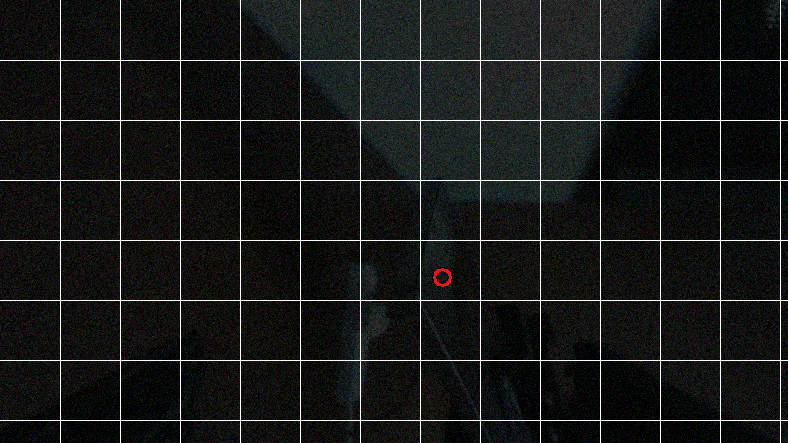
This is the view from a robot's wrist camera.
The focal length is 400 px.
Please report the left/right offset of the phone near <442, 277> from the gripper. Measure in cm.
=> Right 1.9 centimeters
